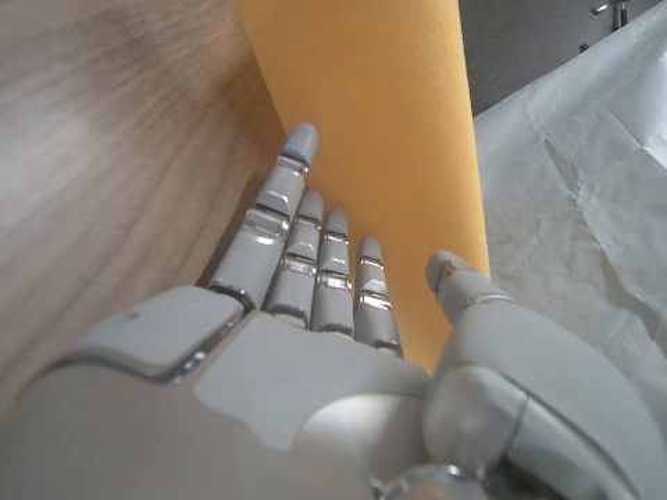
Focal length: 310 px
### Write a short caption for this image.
Robotic hand against a yellow-orange surface

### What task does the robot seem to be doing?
It seems to be touching or trying to grasp the flat yellow-orange object, though the exact task isn't clear.

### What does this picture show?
A pale grey robotic hand with jointed fingers reaches along a yellow-orange surface, with a wood-grain surface on one side and crinkled whitish sheeting on the other.

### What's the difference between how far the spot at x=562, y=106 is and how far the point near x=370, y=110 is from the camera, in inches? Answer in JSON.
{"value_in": 21.1}

